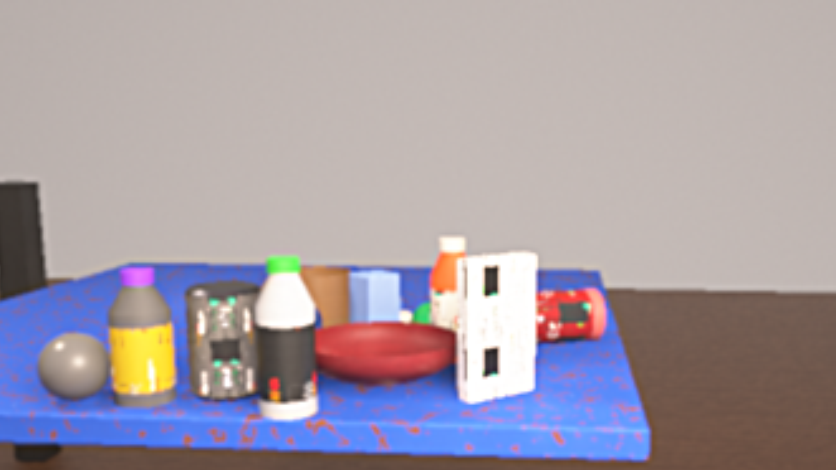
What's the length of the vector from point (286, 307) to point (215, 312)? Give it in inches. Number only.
3.7
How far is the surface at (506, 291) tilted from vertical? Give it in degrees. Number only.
0
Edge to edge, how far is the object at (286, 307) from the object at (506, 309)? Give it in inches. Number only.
5.4
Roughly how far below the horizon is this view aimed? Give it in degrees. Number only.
6
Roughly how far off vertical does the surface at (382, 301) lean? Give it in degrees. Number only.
0
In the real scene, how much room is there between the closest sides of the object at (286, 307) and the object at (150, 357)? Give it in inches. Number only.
3.8
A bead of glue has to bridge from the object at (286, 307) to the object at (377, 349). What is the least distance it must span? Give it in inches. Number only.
0.9
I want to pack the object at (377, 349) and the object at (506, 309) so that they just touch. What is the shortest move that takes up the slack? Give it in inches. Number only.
1.0
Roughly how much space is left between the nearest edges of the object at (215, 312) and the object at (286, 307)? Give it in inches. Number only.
1.3
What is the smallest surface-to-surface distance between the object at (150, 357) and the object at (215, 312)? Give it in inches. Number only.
0.5
